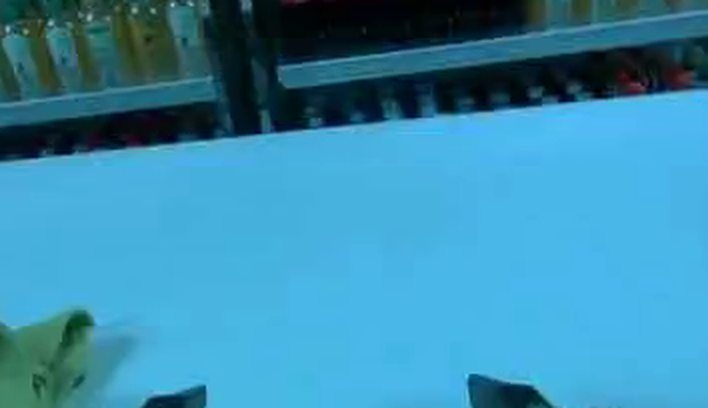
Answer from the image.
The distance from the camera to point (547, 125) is 629 millimeters.
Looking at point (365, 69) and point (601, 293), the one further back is point (365, 69).
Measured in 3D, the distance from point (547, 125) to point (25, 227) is 474 millimeters.
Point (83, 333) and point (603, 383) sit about 290 millimeters from each other.
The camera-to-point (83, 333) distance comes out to 379 millimeters.
